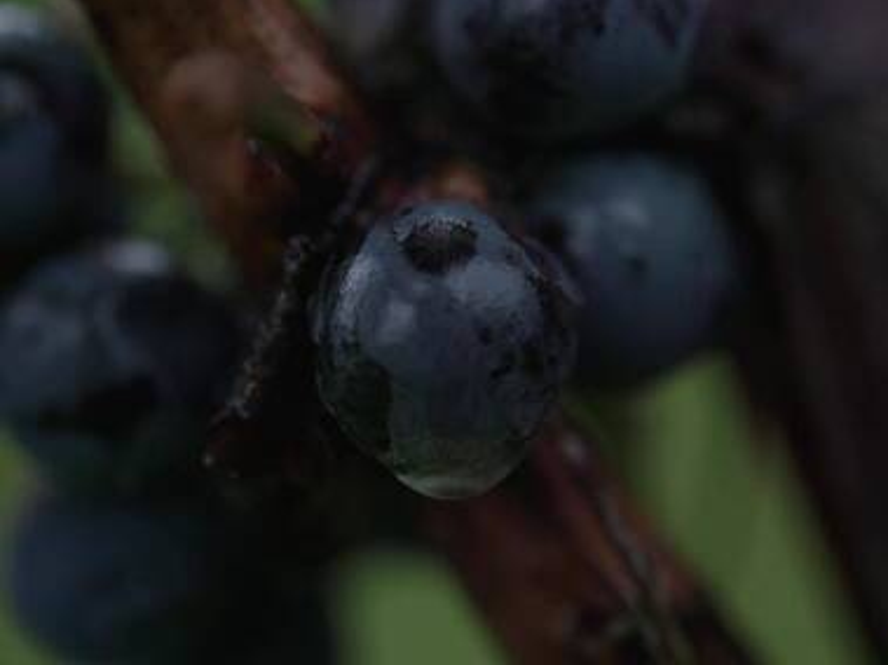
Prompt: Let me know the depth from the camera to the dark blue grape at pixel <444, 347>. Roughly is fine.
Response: 124 mm

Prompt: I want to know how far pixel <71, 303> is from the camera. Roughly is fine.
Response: 160 mm

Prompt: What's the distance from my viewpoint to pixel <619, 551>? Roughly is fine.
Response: 141 mm

